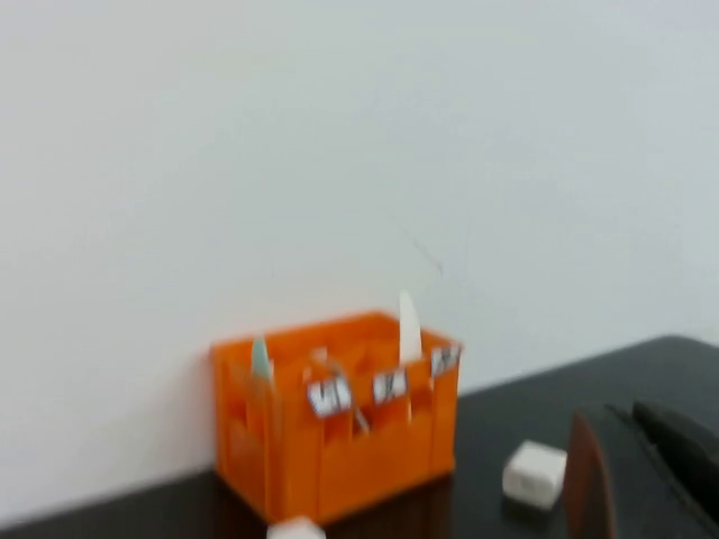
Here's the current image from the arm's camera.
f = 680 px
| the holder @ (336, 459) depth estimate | 557 millimeters. |
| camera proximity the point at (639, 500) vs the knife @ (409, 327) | The point at (639, 500). |
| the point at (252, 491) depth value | 578 millimeters. |
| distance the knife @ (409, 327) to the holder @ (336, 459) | 140 millimeters. |
